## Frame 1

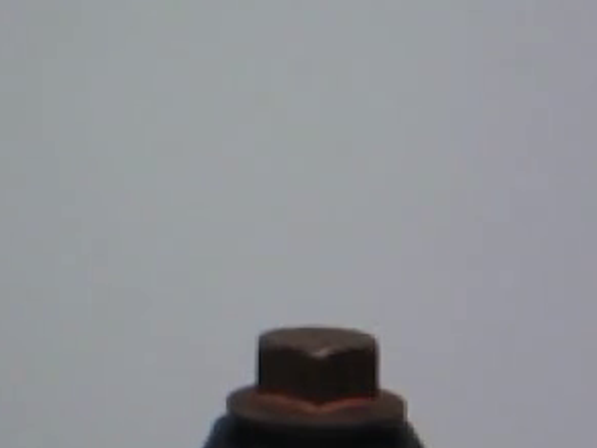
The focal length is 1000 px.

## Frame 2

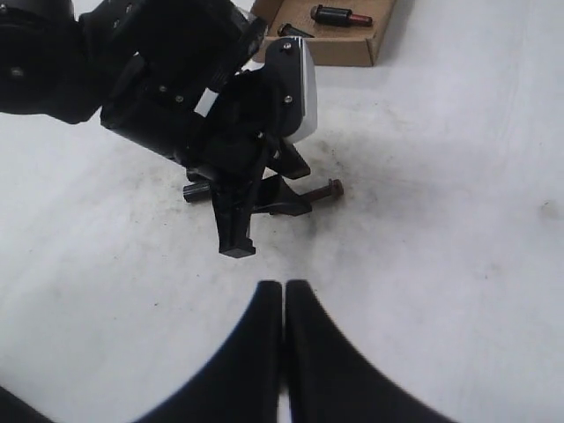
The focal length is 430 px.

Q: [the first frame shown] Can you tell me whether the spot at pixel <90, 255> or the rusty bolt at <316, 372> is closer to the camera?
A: The rusty bolt at <316, 372>.
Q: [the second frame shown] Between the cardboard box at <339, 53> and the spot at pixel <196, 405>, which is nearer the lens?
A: The spot at pixel <196, 405>.
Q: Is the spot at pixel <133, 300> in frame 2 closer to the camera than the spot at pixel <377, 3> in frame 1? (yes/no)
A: Yes.
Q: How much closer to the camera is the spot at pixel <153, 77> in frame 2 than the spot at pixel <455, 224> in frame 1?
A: 33.4 centimeters.
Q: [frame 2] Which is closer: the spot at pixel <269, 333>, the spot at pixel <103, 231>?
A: The spot at pixel <269, 333>.
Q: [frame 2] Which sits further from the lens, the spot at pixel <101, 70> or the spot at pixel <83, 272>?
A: The spot at pixel <83, 272>.
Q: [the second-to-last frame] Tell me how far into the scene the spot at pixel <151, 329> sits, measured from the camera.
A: 64.7 centimeters.
